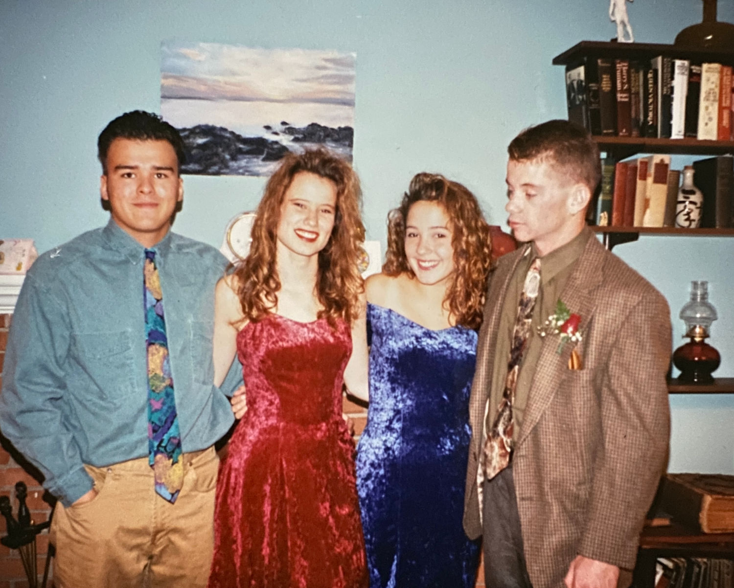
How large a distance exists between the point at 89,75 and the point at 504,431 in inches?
87.0

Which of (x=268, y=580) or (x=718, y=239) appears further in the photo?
(x=718, y=239)

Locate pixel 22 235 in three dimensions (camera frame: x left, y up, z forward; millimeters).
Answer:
(1463, 251, 2486)

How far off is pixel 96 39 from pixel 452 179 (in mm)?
1652

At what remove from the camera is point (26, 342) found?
1685 millimetres

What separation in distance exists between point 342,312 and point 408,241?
1.10 ft

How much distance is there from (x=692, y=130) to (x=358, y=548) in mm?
2191

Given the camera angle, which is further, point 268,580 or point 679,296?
point 679,296

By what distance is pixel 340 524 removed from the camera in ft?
5.90

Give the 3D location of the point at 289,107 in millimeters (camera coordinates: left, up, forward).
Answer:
(337, 814, 2557)

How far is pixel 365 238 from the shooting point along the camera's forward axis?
2.68 m

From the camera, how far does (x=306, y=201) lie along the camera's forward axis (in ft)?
6.22

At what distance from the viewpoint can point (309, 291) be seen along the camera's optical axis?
1.98m

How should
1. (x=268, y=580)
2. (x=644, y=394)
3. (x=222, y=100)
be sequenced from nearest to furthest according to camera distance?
1. (x=644, y=394)
2. (x=268, y=580)
3. (x=222, y=100)

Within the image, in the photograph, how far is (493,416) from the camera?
175cm

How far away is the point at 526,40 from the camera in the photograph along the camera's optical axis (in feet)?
8.89

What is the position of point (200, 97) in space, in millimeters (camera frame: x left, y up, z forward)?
(713, 843, 2504)

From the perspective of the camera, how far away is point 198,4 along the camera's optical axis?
98.6 inches

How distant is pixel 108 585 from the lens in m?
1.70

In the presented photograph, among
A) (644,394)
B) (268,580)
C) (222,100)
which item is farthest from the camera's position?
(222,100)

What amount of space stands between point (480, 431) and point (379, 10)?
190cm

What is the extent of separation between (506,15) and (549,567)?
231 cm

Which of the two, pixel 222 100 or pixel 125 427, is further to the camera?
pixel 222 100
